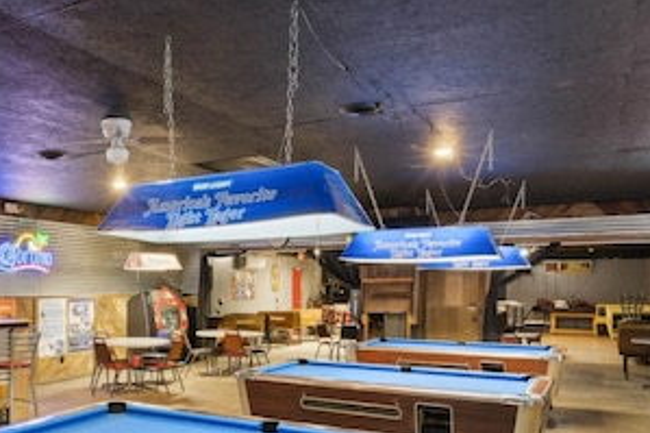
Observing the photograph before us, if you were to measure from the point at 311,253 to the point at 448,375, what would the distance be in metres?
9.28

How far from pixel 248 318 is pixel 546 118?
1107 centimetres

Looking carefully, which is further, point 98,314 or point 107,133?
point 98,314

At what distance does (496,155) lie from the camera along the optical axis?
21.9 feet

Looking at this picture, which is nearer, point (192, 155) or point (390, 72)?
point (390, 72)

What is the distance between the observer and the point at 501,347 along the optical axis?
7.32 m

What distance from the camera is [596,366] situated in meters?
12.7

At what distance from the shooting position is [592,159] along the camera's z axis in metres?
7.13

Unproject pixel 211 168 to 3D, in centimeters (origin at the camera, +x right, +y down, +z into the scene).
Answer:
(-128, -52, 686)

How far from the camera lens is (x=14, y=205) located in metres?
8.66

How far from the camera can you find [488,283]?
38.8 feet

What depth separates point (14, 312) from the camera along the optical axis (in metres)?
8.51

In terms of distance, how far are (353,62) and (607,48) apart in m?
1.33

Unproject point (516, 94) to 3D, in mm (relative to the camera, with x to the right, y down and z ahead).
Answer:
(1222, -784, 4613)

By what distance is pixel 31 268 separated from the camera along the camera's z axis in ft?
29.2

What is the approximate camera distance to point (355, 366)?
5641 millimetres

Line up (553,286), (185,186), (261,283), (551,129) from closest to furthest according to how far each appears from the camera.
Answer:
(185,186) < (551,129) < (261,283) < (553,286)

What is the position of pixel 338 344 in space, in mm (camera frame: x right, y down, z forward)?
(211, 2698, 12947)

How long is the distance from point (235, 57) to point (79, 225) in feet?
24.2

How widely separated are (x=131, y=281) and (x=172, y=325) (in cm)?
113

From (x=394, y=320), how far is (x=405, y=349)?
17.8ft

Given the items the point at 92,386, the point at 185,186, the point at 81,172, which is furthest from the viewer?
the point at 92,386

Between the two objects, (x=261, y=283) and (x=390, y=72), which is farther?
(x=261, y=283)
